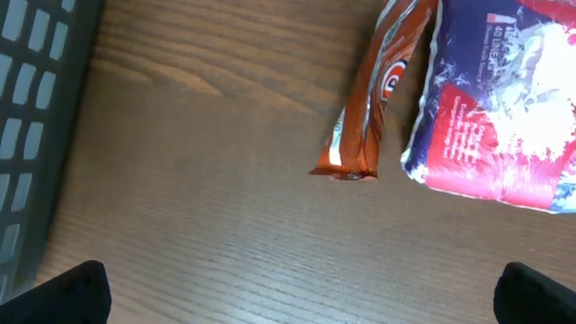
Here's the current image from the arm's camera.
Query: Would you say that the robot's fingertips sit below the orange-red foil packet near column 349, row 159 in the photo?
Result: yes
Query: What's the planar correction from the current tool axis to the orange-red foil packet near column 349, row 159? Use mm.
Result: 32 to the right; 57 down
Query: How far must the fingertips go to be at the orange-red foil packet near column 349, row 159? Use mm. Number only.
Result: 177
